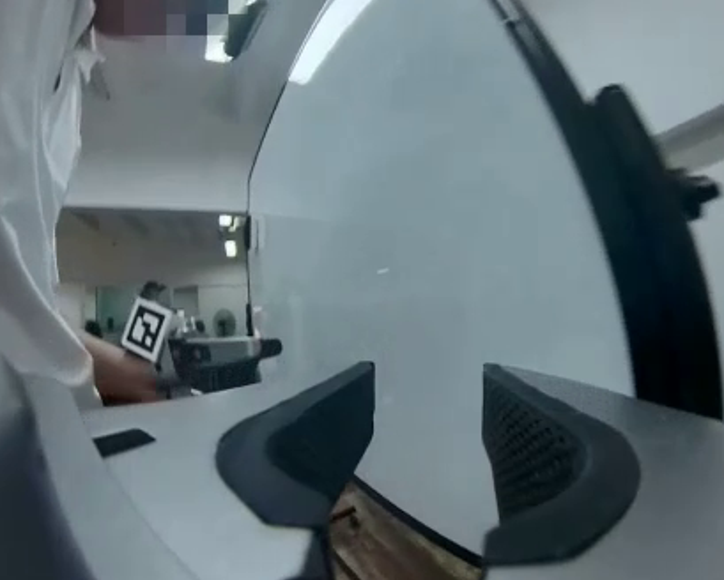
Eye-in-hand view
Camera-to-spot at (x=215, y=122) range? 2.69 m
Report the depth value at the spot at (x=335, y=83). 0.38 m
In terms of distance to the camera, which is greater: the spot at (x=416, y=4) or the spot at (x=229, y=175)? The spot at (x=229, y=175)
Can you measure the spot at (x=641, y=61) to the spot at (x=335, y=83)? 1.35 m
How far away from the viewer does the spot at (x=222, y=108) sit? 2.60 m
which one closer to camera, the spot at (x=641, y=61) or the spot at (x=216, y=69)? The spot at (x=641, y=61)
